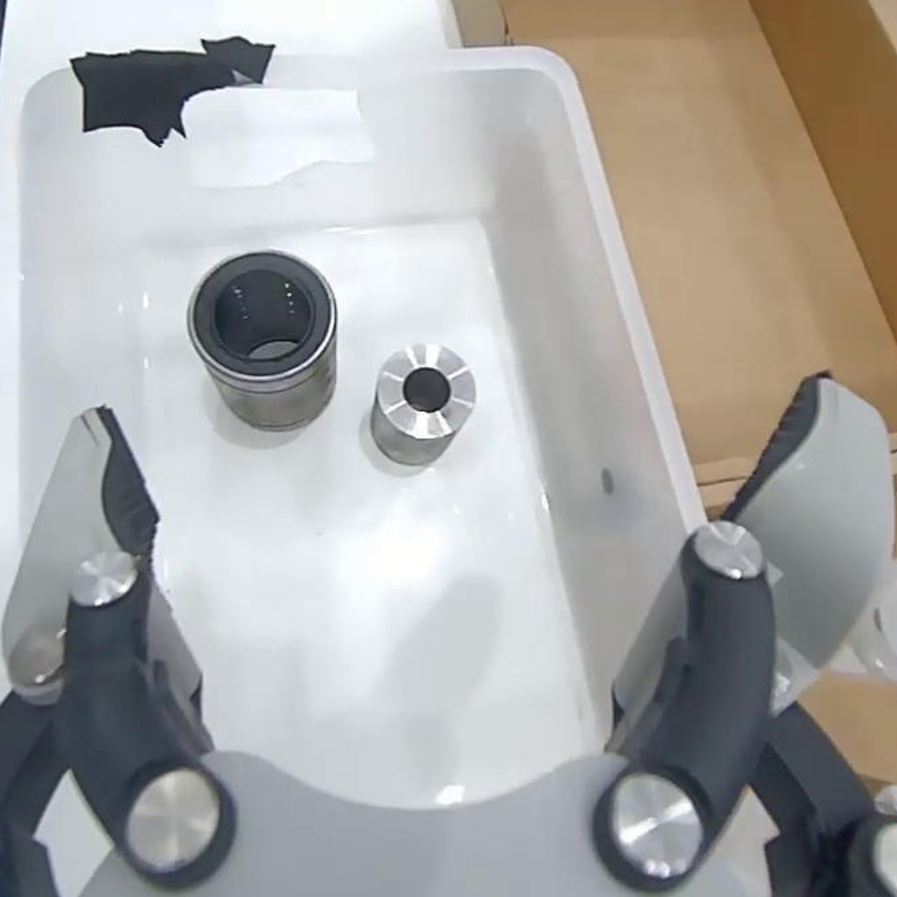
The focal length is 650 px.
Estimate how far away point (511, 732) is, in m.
0.26
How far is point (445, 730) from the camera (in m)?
0.25
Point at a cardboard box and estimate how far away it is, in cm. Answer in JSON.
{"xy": [850, 176], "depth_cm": 35.2}
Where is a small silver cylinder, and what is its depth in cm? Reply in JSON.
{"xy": [426, 389], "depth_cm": 24.9}
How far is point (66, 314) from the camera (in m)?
0.23
